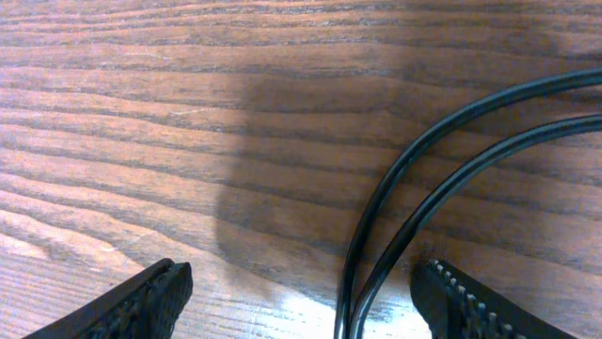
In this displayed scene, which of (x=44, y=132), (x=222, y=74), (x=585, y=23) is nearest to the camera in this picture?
(x=585, y=23)

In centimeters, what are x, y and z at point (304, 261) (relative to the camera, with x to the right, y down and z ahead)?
(0.0, 3.2, 10.9)

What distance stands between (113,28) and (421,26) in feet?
0.394

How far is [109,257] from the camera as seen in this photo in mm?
133

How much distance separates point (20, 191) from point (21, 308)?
0.058 metres

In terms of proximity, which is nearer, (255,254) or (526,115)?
(526,115)

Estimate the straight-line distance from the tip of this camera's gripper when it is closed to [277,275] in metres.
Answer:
0.019

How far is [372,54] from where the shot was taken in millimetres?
99

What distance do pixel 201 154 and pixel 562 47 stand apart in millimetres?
120

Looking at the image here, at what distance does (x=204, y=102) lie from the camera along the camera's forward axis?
0.116 meters

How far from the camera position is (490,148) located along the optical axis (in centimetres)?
9.0

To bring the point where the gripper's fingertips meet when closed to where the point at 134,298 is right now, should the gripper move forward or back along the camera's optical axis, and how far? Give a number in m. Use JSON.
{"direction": "back", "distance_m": 0.023}

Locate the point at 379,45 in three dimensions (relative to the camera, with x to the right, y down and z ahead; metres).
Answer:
(0.024, -0.040, 0.098)

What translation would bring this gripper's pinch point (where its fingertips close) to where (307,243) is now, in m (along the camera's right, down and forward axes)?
(0.002, -0.008, 0.013)

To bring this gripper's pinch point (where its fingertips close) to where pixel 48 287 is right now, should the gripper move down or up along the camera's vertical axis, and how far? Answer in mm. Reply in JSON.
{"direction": "down", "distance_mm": 22}

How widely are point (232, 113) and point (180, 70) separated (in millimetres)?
28

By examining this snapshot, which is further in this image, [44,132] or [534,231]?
[44,132]

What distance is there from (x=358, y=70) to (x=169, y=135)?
0.250 ft

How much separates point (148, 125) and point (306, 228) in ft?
0.249

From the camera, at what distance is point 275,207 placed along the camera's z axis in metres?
0.111

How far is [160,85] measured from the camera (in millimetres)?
120

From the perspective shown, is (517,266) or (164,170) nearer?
(517,266)

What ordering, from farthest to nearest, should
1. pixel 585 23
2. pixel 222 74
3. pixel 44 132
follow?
pixel 44 132
pixel 222 74
pixel 585 23

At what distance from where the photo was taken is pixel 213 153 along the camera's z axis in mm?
116

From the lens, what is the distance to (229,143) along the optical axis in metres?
0.114

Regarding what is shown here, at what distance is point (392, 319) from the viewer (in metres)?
0.102

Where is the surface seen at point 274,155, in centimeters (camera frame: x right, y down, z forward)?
(-1.0, -0.5, 11.0)
